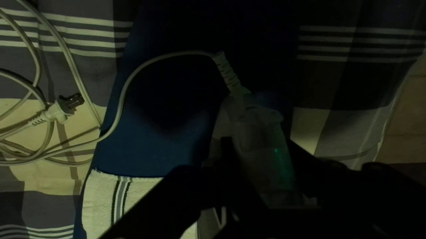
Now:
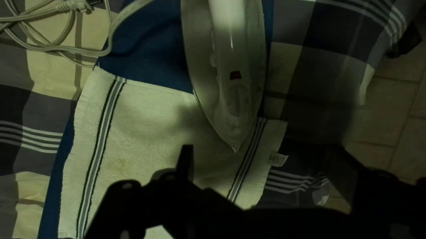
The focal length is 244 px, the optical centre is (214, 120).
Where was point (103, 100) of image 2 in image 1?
[110, 200]
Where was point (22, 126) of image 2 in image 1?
[26, 227]
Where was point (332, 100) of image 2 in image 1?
[360, 152]
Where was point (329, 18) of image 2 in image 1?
[360, 77]
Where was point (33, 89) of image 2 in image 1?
[25, 188]
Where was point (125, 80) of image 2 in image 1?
[131, 179]
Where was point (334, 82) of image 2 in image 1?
[363, 137]
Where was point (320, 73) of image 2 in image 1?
[349, 132]
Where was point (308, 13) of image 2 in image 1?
[335, 76]
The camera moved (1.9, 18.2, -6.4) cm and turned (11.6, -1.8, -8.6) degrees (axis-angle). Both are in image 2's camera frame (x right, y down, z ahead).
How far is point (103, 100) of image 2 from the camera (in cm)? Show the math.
Same point in image 1: (110, 200)
Lens distortion: small
Without the rotation = (110, 200) rotated by (-11.6, 1.8, 8.6) degrees = (95, 240)
Shift in y = 240 - 100 = 140 px
Pixels from centre = 240 - 120 = 120 px
Depth = (focal length · move down - pixels from centre · move ahead) / shift = (244 · 18.2 - 120 · (-6.4)) / 140 = (4440.8 - (-768)) / 140 = 5208.8 / 140 = 37.2 cm
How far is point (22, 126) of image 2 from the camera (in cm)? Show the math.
Same point in image 1: (26, 227)
Lens distortion: small
Without the rotation = (26, 227) rotated by (-11.6, 1.8, 8.6) degrees = (0, 256)
Shift in y = 256 - 126 = 130 px
Pixels from centre = 256 - 120 = 136 px
Depth = (focal length · move down - pixels from centre · move ahead) / shift = (244 · 18.2 - 136 · (-6.4)) / 130 = (4440.8 - (-870.4)) / 130 = 5311.2 / 130 = 40.9 cm
